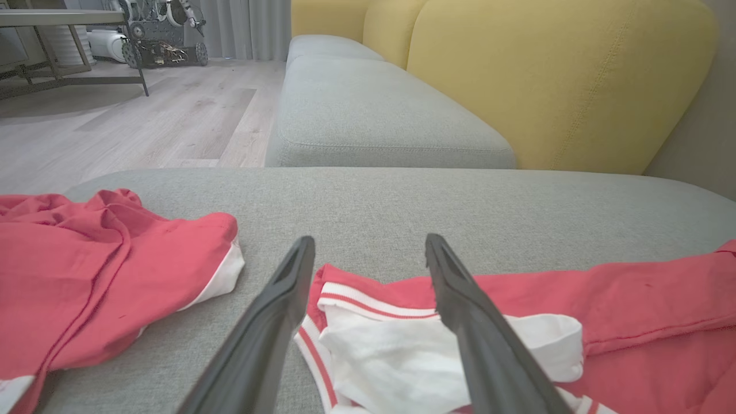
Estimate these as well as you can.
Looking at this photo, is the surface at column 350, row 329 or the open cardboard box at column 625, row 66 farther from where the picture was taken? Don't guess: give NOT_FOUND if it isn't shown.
NOT_FOUND
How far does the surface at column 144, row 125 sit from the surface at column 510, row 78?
161.6 centimetres.
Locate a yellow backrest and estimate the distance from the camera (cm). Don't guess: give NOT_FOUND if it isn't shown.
column 547, row 75, 61.1 centimetres
